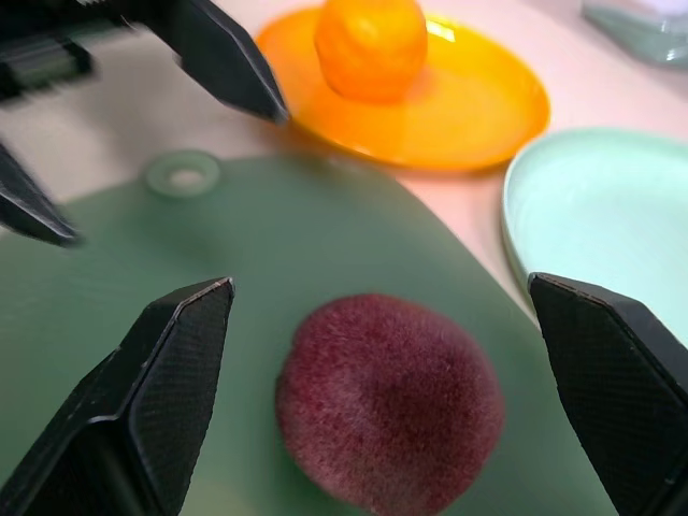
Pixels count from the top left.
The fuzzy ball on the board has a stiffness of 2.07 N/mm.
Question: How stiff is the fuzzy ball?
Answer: 2.07 N/mm

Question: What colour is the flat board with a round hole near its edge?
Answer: The board is dark green.

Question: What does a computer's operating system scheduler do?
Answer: It decides which process or thread gets to run on the processor and when.

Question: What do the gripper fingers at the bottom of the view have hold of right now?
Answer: Nothing, they are open.

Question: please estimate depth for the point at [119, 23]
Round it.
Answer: 15 centimeters.

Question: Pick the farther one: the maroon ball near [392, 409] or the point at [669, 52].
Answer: The point at [669, 52].

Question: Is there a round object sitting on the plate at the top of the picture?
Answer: Yes, a round object is sitting on that plate.

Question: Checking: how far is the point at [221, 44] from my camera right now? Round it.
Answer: 14 centimeters.

